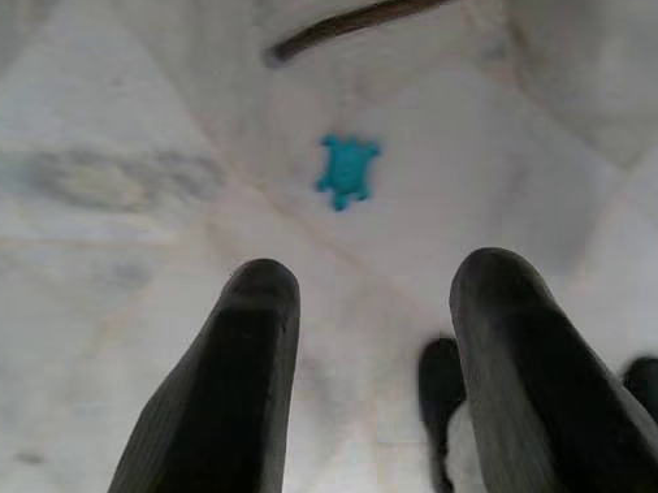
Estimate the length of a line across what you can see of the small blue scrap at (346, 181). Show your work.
Physical size ≈ 8.8 cm
Opposite edges: (343, 209), (352, 135)
Size in the image = √((352 − 343)² + (209 − 135)²) = 75 px
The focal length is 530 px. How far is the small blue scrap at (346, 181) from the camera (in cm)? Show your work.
Distance from the camera = focal length × physical size ÷ size in the image = 530 × 8.8 ÷ 75 = 62.2 cm
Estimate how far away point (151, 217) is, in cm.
64.9
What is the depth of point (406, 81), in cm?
63.7
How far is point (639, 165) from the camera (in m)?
0.631
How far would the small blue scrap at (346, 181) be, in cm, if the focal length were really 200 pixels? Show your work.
Distance from the camera = focal length × physical size ÷ size in the image = 200 × 8.8 ÷ 75 = 23.5 cm
